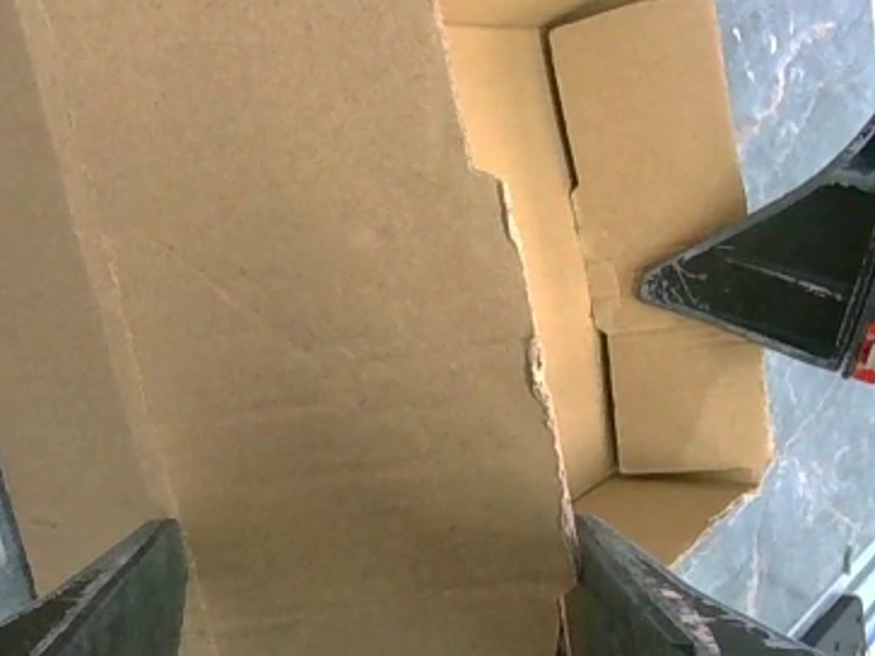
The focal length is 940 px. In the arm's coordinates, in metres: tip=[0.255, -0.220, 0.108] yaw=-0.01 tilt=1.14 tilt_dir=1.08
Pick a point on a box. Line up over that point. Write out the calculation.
Box: at (256, 112)
Where the gripper would land: (361, 539)
Gap right in the image ~ -0.026 m
Gap up in the image ~ 0.061 m
Image right, in the arm's axes = (cos(yaw), sin(yaw)) = (cos(-0.01), sin(-0.01)) = (1.000, -0.010)
Image up, in the arm's axes = (-sin(yaw), cos(yaw)) = (0.010, 1.000)
Move = gap right * image right + gap up * image up = -0.026 * (1.000, -0.010) + 0.061 * (0.010, 1.000) = (-0.025, 0.061) m
New position = tip + move = (0.255, -0.220) + (-0.025, 0.061) = (0.230, -0.159) m
Length of the move = sqrt((-0.025)**2 + 0.061**2) = 0.066 m
Lined up before moving (within 0.02 m)? 0.066 >= 0.02, so no
